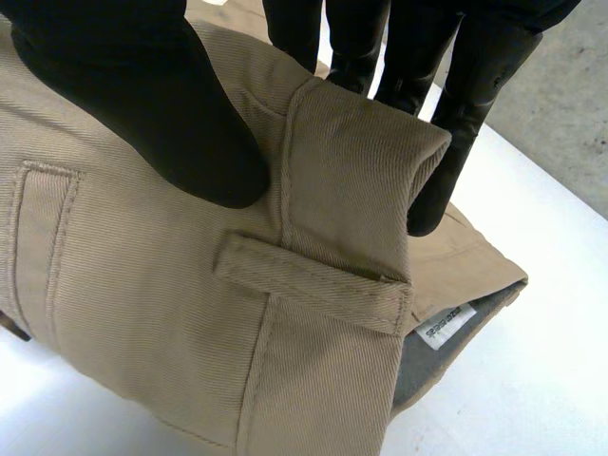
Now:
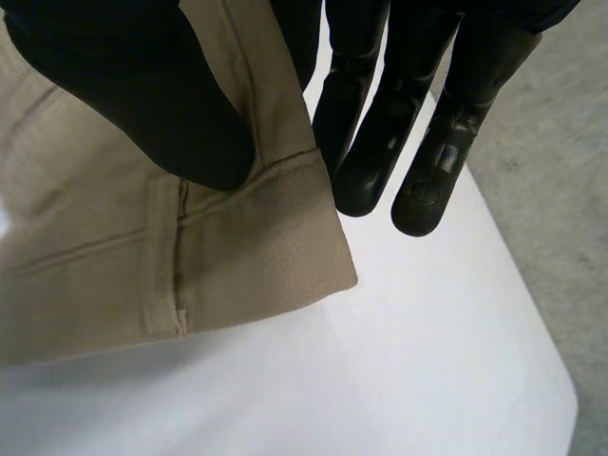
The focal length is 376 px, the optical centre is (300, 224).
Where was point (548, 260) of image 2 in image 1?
out of view
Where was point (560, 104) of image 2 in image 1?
out of view
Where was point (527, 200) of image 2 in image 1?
out of view
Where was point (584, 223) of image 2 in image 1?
out of view
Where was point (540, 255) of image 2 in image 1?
out of view
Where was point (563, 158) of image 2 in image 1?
out of view
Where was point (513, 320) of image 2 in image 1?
out of view
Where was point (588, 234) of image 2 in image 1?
out of view
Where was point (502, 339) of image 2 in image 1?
out of view
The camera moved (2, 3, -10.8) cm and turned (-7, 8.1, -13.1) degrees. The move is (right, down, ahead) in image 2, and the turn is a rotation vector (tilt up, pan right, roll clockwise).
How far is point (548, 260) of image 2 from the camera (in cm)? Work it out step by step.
In image 1: out of view, so can't triangulate
Depth by eye ≈ 67.9 cm
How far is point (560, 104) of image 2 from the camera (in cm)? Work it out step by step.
In image 1: out of view, so can't triangulate
Depth by eye ≈ 62.8 cm
